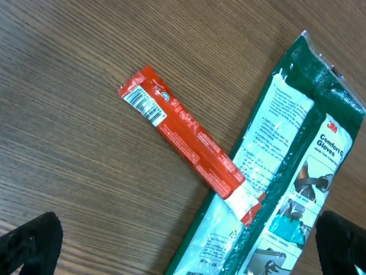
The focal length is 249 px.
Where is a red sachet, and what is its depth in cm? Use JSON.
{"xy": [183, 132], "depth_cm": 19.9}
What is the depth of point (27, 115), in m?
0.169
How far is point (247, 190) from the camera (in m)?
0.223
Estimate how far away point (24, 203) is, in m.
0.174
